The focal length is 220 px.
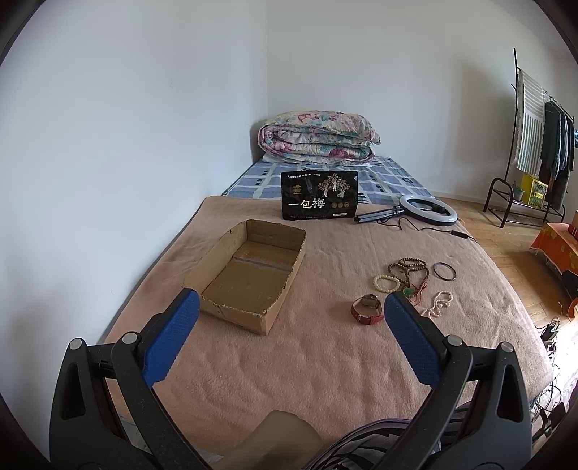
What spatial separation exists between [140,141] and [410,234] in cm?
78.1

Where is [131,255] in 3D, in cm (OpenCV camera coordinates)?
(-36.5, 6.3, 41.8)

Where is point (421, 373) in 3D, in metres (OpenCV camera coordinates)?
(0.054, 0.060, 0.065)

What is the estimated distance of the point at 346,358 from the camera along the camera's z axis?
0.302 meters

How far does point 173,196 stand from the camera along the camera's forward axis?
0.585m

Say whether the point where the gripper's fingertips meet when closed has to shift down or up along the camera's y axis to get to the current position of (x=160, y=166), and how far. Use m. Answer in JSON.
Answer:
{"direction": "up", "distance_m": 0.198}

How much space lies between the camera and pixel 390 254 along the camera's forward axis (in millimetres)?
533

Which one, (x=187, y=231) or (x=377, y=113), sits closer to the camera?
(x=187, y=231)

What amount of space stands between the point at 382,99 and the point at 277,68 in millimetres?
867

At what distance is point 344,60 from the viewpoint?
1345mm

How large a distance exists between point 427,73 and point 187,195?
79.12 inches

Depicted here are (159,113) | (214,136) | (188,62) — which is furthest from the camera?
(214,136)

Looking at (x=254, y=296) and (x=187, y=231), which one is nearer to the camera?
(x=254, y=296)

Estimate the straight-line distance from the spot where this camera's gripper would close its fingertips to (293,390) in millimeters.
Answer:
237

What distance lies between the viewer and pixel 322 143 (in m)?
1.275

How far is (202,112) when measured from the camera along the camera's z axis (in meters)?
0.673

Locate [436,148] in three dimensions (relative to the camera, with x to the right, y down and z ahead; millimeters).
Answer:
(1314, -713, 1583)

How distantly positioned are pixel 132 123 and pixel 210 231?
0.371 metres

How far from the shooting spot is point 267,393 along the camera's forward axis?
25.4cm

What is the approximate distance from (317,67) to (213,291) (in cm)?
173.2

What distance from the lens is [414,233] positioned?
2.041 feet

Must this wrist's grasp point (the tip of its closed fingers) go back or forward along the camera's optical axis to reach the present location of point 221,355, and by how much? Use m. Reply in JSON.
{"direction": "forward", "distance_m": 0.176}

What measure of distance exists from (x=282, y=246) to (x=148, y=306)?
345mm

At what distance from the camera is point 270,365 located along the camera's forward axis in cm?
29.6

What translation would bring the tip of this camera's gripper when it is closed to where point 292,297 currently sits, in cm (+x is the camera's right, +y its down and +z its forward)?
(0.6, 10.0, 28.9)

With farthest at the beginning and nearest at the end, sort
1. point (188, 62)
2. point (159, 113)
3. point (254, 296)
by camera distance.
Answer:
point (188, 62), point (159, 113), point (254, 296)

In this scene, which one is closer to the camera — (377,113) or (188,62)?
(188,62)
